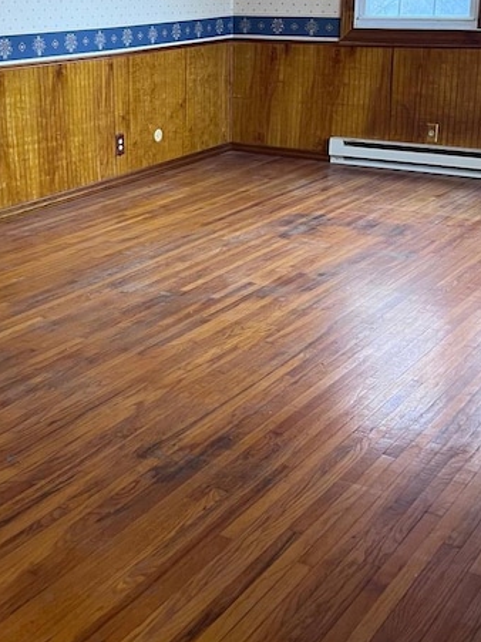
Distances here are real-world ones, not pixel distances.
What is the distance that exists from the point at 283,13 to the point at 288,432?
15.8 feet

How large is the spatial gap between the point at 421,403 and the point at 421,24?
161 inches

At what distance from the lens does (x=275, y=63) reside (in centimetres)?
705

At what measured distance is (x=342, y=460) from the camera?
2775 mm

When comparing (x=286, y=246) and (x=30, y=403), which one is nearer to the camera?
(x=30, y=403)

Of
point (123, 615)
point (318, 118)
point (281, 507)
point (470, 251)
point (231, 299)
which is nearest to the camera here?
point (123, 615)

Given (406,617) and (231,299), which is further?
(231,299)

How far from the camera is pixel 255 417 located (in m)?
3.01

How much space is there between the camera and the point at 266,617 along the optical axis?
212cm

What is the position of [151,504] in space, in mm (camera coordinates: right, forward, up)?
(-240, 2521, -491)

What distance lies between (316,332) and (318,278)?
0.71m

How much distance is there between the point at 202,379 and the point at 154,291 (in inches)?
38.7

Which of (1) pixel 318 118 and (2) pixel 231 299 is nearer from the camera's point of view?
(2) pixel 231 299

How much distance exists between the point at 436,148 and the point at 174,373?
3.89 metres

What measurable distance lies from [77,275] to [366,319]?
1.40 meters

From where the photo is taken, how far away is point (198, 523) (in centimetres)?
245

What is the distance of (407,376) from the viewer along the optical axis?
3.35 m

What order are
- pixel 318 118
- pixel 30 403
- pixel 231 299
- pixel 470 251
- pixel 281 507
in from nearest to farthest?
pixel 281 507
pixel 30 403
pixel 231 299
pixel 470 251
pixel 318 118

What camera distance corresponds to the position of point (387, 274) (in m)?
4.46

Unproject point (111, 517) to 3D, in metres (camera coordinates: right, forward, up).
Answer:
(-0.34, 2.46, -0.51)

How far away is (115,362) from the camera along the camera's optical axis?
3411 mm

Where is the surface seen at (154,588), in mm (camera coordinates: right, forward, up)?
(-202, 2191, -618)

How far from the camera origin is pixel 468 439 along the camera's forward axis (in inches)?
115
